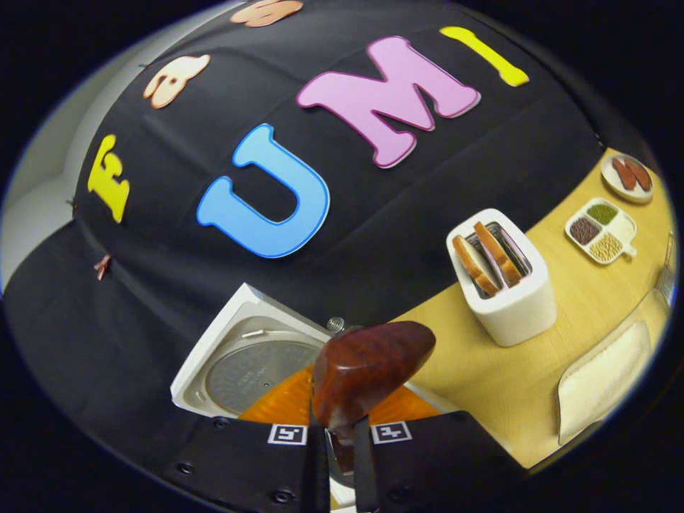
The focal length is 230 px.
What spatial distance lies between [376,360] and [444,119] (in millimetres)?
554

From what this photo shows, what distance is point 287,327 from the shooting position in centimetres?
21.9

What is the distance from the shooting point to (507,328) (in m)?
0.262

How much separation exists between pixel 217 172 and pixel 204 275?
0.327m

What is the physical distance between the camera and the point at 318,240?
55.5cm

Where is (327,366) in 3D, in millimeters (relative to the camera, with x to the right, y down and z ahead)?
(-4, 40, 66)

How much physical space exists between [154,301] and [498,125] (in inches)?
45.84

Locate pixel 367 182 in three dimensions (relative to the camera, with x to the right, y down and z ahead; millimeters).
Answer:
(57, -187, 488)

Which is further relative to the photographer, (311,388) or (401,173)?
(401,173)

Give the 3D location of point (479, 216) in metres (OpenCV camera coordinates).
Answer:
(0.270, -0.091, 0.387)

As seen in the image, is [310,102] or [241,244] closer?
[310,102]

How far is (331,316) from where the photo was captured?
66.0cm

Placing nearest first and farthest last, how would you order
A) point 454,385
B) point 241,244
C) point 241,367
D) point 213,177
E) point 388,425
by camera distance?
point 388,425 < point 241,367 < point 454,385 < point 213,177 < point 241,244

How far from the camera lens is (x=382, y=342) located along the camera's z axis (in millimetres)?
67

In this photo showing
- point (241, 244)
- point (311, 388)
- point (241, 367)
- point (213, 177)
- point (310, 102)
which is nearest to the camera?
point (311, 388)

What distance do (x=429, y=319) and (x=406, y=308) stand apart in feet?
0.438

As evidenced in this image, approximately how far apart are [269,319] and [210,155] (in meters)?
0.476

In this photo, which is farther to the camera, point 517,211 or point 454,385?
point 517,211

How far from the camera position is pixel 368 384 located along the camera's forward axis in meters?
0.063

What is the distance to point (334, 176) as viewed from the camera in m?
0.483

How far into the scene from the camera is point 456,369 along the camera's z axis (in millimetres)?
357

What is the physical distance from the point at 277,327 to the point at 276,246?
1.220 feet

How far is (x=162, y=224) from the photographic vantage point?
1.583ft
